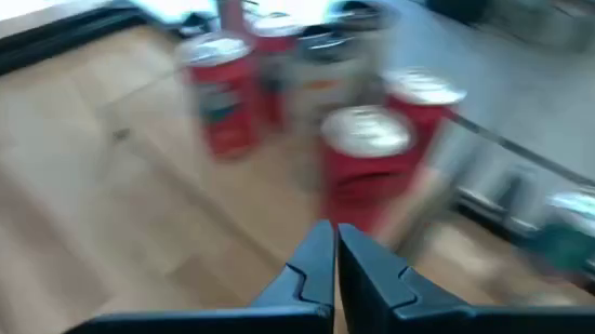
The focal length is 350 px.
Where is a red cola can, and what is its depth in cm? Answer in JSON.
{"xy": [424, 97], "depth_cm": 27.2}
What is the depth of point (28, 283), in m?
0.337
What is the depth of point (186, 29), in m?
0.618
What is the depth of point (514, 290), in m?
0.356
